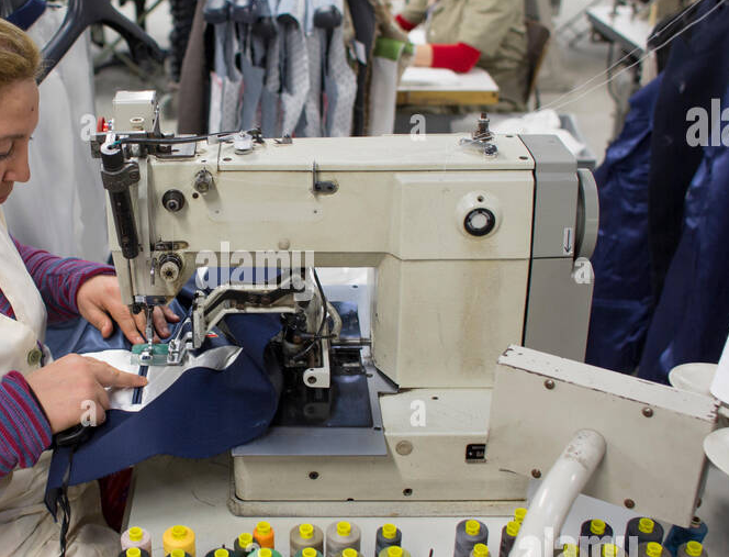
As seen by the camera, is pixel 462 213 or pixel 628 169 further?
pixel 628 169

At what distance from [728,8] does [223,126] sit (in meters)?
1.54

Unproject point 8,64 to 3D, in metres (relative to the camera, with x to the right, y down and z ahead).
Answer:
(-0.49, -0.30, 1.32)

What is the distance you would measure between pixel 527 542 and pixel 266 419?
55cm

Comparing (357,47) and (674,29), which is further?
(357,47)

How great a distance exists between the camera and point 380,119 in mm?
3366

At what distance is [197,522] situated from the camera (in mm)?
1470

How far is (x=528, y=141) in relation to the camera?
1.66 m

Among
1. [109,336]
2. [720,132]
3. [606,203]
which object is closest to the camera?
[109,336]

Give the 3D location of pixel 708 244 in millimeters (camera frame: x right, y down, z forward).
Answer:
(824, -79, 2463)

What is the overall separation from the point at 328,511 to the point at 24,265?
2.49 ft

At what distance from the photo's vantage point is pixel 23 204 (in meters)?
2.47

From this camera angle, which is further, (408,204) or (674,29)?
(674,29)

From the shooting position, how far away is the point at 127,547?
4.18 ft

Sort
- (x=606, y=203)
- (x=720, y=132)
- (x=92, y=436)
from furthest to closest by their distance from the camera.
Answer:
(x=606, y=203) → (x=720, y=132) → (x=92, y=436)

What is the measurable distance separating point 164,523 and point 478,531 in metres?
0.48

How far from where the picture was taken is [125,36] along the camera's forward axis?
2.58 metres

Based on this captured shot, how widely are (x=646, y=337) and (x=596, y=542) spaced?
1688 mm

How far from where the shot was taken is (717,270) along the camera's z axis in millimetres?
2469

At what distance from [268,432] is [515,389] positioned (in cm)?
43

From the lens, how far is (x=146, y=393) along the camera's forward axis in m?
1.51

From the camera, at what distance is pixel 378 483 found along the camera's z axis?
1.51m

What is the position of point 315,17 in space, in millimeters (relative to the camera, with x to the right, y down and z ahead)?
(-156, -809, 3056)
